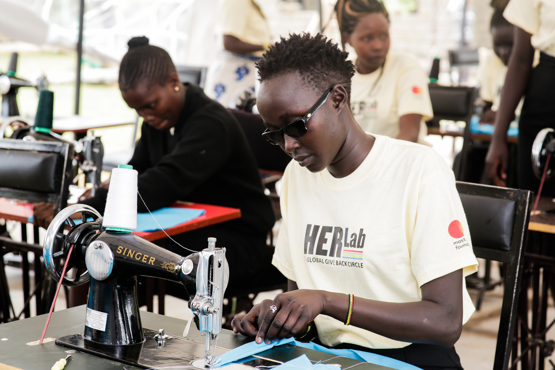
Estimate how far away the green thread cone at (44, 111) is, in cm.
364.8
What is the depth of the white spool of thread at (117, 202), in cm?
234.6
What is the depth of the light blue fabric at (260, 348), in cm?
227.4
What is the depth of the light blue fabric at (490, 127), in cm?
662.1
